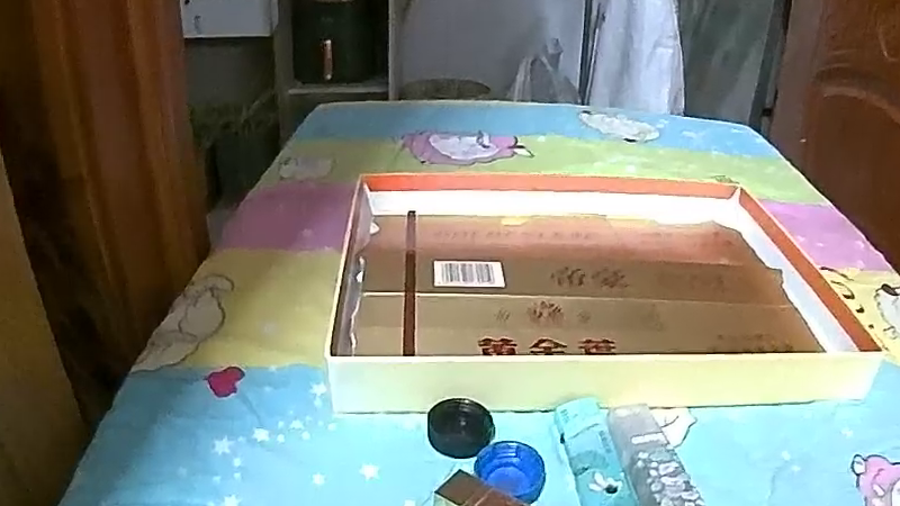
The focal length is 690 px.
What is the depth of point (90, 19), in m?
0.296
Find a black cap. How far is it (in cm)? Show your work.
Pixel: (458, 427)
Edge pixels: (426, 429), (495, 429)
Apparent size = 495 - 426 = 69 px
Physical size ≈ 3.2 cm
Distance from the camera = focal length × physical size / apparent size = 690 × 3.2 / 69 = 32.0 cm
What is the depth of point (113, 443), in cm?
30.6
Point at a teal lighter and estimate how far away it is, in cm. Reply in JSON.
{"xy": [587, 461], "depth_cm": 29.7}
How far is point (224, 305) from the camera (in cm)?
40.6
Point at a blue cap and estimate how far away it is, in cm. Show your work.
Pixel: (509, 469)
Edge pixels: (481, 450), (543, 485)
Apparent size = √((543 - 481)² + (485 - 450)²) = 71 px
Physical size ≈ 3.1 cm
Distance from the camera = focal length × physical size / apparent size = 690 × 3.1 / 71 = 30.1 cm
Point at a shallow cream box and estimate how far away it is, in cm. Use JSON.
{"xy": [602, 379], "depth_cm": 32.6}
